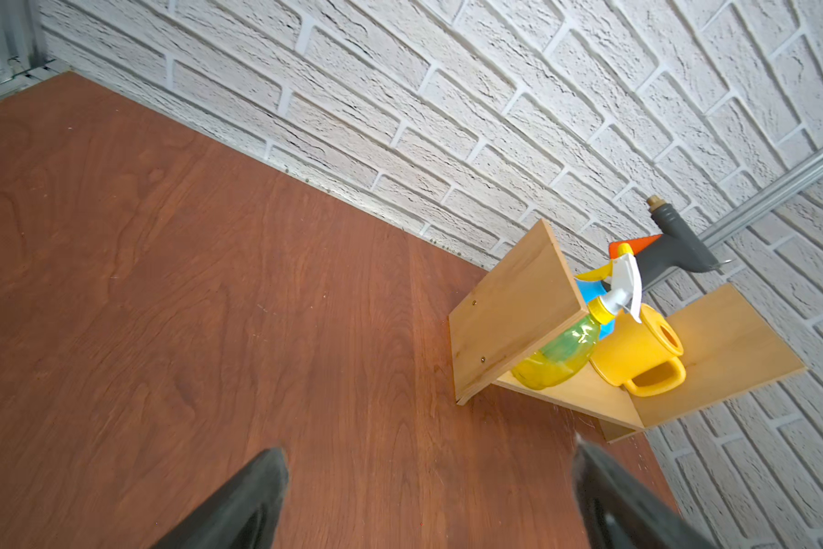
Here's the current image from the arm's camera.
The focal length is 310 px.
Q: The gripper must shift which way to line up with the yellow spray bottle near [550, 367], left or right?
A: right
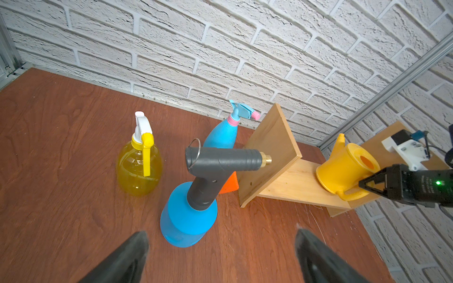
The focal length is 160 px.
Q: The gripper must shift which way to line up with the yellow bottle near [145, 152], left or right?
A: left
